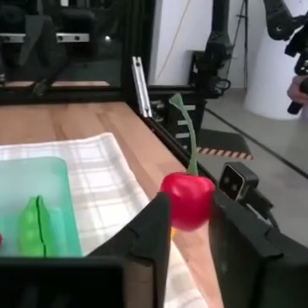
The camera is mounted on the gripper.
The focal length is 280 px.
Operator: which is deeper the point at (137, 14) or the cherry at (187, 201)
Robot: the point at (137, 14)
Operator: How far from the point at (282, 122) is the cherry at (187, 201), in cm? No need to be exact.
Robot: roughly 361cm
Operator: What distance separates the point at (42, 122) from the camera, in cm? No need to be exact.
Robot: roughly 55cm
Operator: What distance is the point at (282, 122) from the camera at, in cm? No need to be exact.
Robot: roughly 334cm
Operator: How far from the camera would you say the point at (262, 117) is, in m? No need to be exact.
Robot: roughly 3.41m
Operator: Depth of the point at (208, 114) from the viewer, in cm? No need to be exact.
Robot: roughly 328cm
